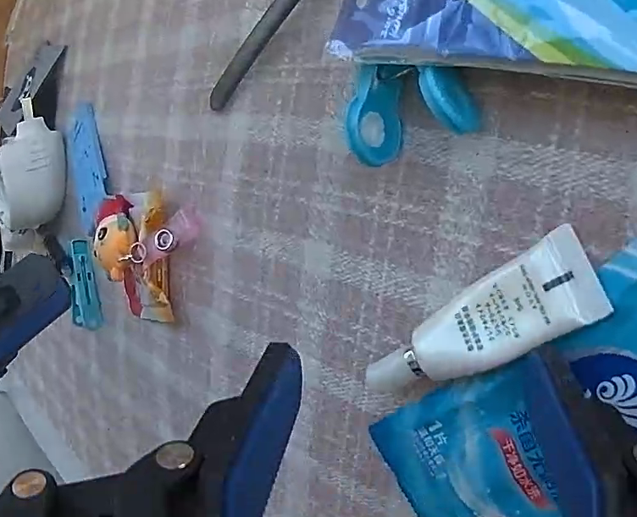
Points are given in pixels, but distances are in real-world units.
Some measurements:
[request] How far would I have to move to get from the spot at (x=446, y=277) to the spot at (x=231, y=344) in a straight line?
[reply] 102 mm
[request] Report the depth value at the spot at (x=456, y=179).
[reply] 130 mm
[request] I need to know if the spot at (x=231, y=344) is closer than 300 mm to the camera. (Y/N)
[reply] Y
